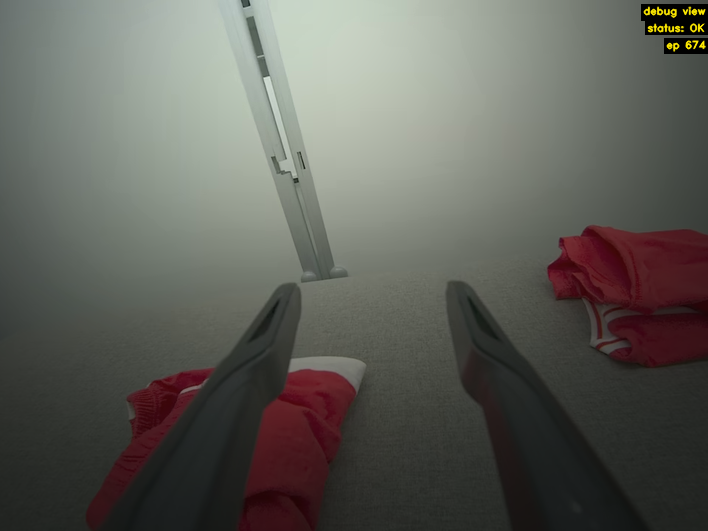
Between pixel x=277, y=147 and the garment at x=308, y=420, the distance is twenty-four inches.
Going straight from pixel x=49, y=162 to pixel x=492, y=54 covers thirty-six inches.
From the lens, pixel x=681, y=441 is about eight inches away.
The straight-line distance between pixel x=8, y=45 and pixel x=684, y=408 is forty-four inches.
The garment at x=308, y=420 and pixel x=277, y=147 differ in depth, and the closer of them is the garment at x=308, y=420.
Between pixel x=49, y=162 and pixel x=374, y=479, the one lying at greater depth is pixel x=49, y=162.
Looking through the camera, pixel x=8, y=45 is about twenty-seven inches away.
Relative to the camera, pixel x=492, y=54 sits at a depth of twenty-four inches.
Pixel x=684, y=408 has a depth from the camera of nine inches.
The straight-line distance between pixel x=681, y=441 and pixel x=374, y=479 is seven inches.
